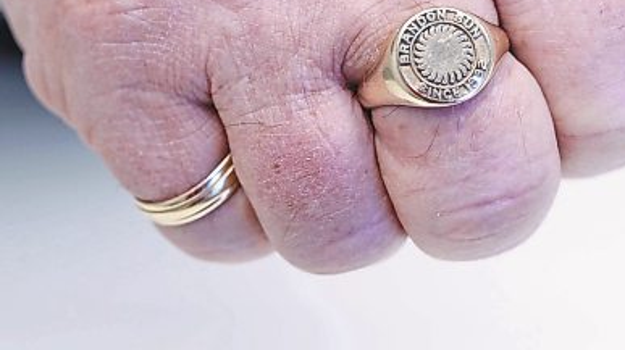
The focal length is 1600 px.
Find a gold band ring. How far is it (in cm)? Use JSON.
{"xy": [435, 60], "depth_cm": 21.2}
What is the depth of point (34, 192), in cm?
28.1
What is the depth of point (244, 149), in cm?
22.2
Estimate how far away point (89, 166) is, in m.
0.29
